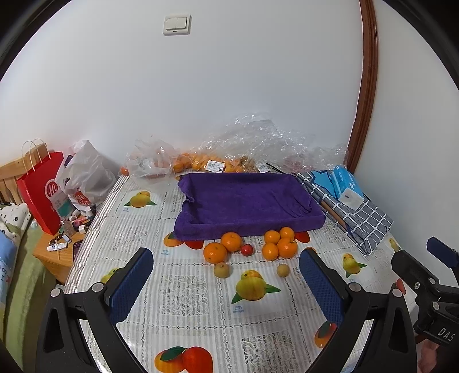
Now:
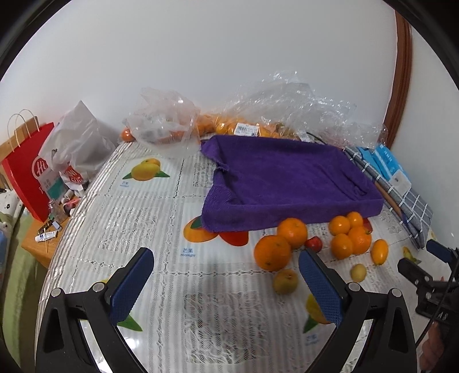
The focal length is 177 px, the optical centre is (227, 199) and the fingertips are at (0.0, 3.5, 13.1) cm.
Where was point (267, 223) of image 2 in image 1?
[216, 235]
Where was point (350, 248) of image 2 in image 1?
[276, 252]
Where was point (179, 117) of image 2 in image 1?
[162, 161]
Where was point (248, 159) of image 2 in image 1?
[213, 191]
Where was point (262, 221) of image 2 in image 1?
[212, 234]
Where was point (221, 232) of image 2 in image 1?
[186, 240]
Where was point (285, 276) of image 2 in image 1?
[219, 266]
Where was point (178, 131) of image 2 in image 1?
[161, 174]
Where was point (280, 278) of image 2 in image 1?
[217, 267]
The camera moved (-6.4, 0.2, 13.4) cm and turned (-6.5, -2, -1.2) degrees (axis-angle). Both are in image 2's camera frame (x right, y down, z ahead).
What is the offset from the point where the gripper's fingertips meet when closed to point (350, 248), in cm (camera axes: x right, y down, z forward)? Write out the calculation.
Match in image 1: (276, 252)
Lens distortion: too large to triangulate
Estimated depth ≈ 18.6 cm
Right of the camera ≈ 16.5 cm
Down from the camera ≈ 6.5 cm
From the fingertips = (right, down, depth) − fingertips = (16.5, 6.5, 18.6) − (0.0, 3.5, 13.1) = (16.5, 3.0, 5.5) cm
Between the fingers? no
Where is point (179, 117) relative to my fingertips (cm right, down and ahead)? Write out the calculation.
Match in image 1: (162, 161)
Lens distortion: too large to triangulate
Estimated depth ≈ 28.6 cm
Right of the camera ≈ -8.5 cm
Down from the camera ≈ -14.7 cm
From the fingertips = (right, down, depth) − fingertips = (-8.5, -14.7, 28.6) − (0.0, 3.5, 13.1) = (-8.5, -18.2, 15.5) cm
Between the fingers? no
